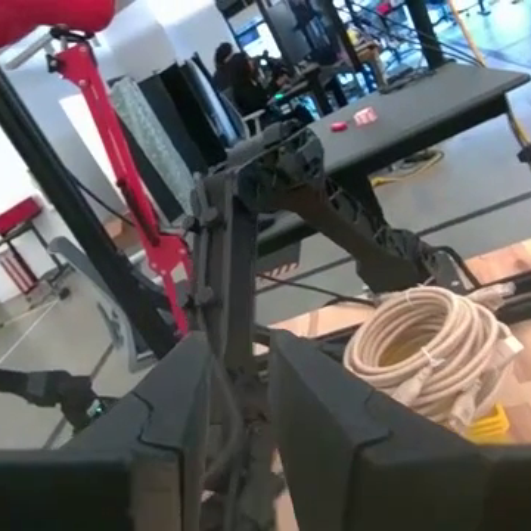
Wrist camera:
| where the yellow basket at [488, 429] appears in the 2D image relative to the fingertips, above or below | below |
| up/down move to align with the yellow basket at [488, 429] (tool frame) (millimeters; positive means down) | +228 |
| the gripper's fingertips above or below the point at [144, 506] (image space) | above |
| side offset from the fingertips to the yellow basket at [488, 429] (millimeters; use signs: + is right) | +253 |
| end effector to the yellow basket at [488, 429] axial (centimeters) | 25.1 |
